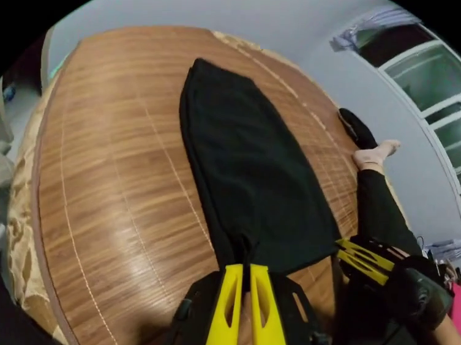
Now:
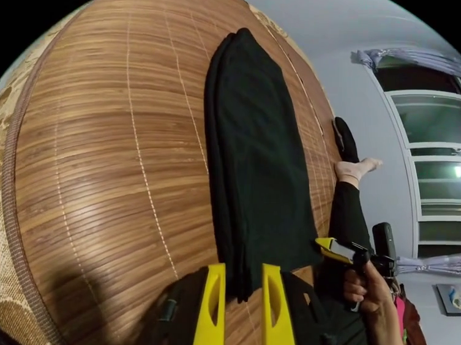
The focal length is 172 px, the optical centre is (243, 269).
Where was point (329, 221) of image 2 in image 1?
[356, 212]
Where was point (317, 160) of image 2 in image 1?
[323, 153]
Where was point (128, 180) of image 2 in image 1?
[117, 208]
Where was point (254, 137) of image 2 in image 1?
[233, 148]
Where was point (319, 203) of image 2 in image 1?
[337, 194]
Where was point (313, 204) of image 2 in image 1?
[327, 196]
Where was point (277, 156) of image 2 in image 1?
[265, 157]
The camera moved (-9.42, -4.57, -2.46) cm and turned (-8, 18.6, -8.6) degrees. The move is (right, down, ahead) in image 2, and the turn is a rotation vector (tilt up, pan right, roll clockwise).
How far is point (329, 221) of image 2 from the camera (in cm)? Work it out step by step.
Same point in image 1: (356, 212)
Lens distortion: too large to triangulate
Depth by eye ≈ 66.7 cm
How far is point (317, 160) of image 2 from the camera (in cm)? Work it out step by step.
Same point in image 1: (323, 153)
Lens distortion: too large to triangulate
Depth by eye ≈ 57.6 cm
